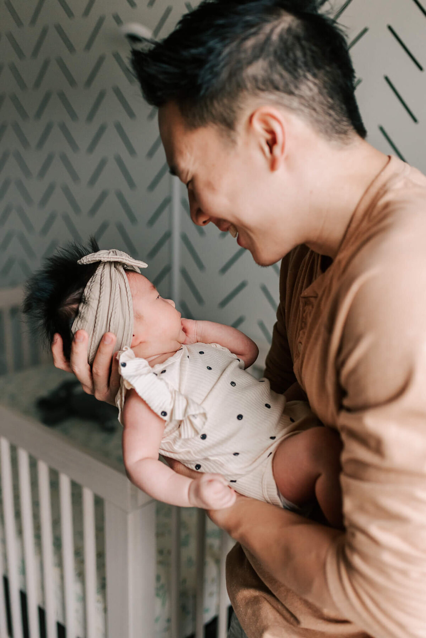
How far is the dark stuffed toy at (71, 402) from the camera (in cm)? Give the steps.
Edges: (35, 402), (117, 412)
True size ≈ 33.7 cm
Apparent size = √((117 - 35)² + (412 - 402)²) = 83 px
Focal length ≈ 500 px
Depth = focal length · true size / apparent size = 500 · 33.7 / 83 = 203.0 cm
